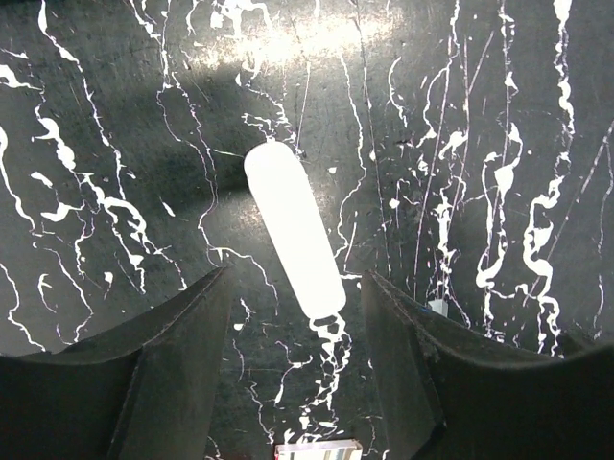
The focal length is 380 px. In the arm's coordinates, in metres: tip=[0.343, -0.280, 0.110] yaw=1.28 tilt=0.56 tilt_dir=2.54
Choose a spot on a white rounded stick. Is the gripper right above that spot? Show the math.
White rounded stick: at (280, 189)
Going straight down, the gripper lands at: (278, 236)
Error right in the image ≈ 0.001 m
Error up in the image ≈ 0.025 m
Image right, in the arm's axes = (cos(yaw), sin(yaw)) = (cos(1.28), sin(1.28)) = (0.287, 0.958)
Image up, in the arm's axes = (-sin(yaw), cos(yaw)) = (-0.958, 0.287)
Move = error right × image right + error up × image up = 0.001 × (0.287, 0.958) + 0.025 × (-0.958, 0.287) = (-0.024, 0.008) m
Goal = tip + move = (0.343, -0.280) + (-0.024, 0.008) = (0.319, -0.272) m
Length of the move = √((-0.024)² + 0.008²) = 0.025 m
Lined up (within 0.02 m)? 0.025 ≥ 0.02, so no
